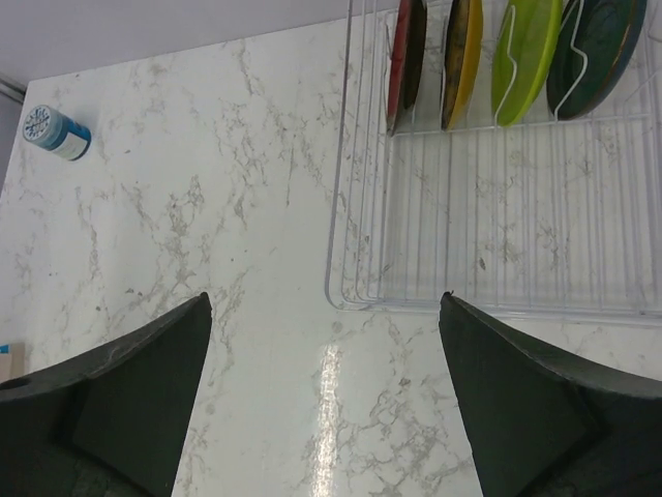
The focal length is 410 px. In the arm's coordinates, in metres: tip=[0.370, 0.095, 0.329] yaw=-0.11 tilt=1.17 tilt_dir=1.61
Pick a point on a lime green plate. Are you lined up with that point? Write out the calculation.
Lime green plate: pixel (536, 25)
Spot straight below the gripper: (425, 342)
Gap right in the picture: about 0.127 m
Gap up in the picture: about 0.251 m
Picture right, in the arm's axes = (cos(yaw), sin(yaw)) = (cos(-0.11), sin(-0.11)) = (0.994, -0.110)
Picture up, in the arm's axes = (-sin(yaw), cos(yaw)) = (0.110, 0.994)
Move = gap right * picture right + gap up * picture up = 0.127 * (0.994, -0.110) + 0.251 * (0.110, 0.994) = (0.154, 0.236) m
New position = tip + move = (0.370, 0.095) + (0.154, 0.236) = (0.524, 0.331) m
Length of the move = sqrt(0.154^2 + 0.236^2) = 0.282 m
Lined up (within 0.02 m)? 0.282 >= 0.02, so no
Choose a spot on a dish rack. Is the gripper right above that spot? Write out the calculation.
Dish rack: pixel (530, 217)
Spot straight below the gripper: (425, 342)
Gap right in the picture: about 0.119 m
Gap up in the picture: about 0.124 m
Picture right, in the arm's axes = (cos(yaw), sin(yaw)) = (cos(-0.11), sin(-0.11)) = (0.994, -0.110)
Picture up, in the arm's axes = (-sin(yaw), cos(yaw)) = (0.110, 0.994)
Move = gap right * picture right + gap up * picture up = 0.119 * (0.994, -0.110) + 0.124 * (0.110, 0.994) = (0.132, 0.110) m
New position = tip + move = (0.370, 0.095) + (0.132, 0.110) = (0.502, 0.205) m
Length of the move = sqrt(0.132^2 + 0.110^2) = 0.172 m
Lined up (within 0.02 m)? 0.172 >= 0.02, so no
